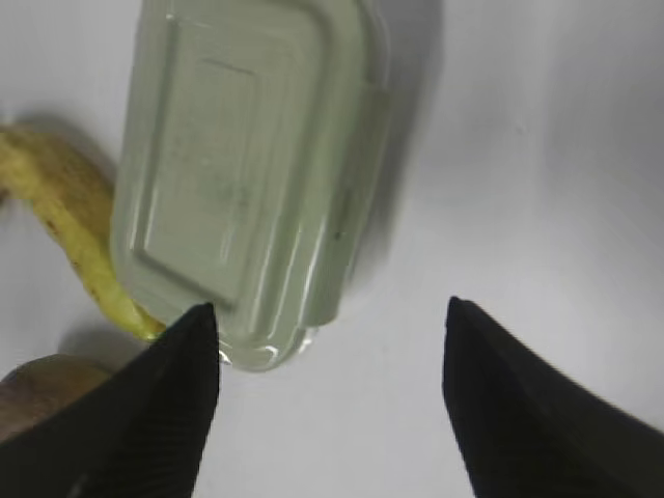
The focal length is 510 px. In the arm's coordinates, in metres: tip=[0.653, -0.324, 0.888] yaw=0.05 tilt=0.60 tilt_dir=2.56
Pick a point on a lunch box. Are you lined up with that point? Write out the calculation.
Lunch box: pixel (250, 156)
Spot straight below the gripper: (437, 275)
Gap right in the picture ~ -0.048 m
Gap up in the picture ~ 0.046 m
Picture right, in the arm's axes = (cos(yaw), sin(yaw)) = (cos(0.05), sin(0.05)) = (0.999, 0.050)
Picture up, in the arm's axes = (-sin(yaw), cos(yaw)) = (-0.050, 0.999)
Move = gap right * picture right + gap up * picture up = -0.048 * (0.999, 0.050) + 0.046 * (-0.050, 0.999) = (-0.050, 0.044) m
Goal = tip + move = (0.653, -0.324) + (-0.050, 0.044) = (0.603, -0.280) m
Distance to move = sqrt((-0.050)**2 + 0.044**2) = 0.067 m
Lined up (within 0.02 m)? 0.067 >= 0.02, so no
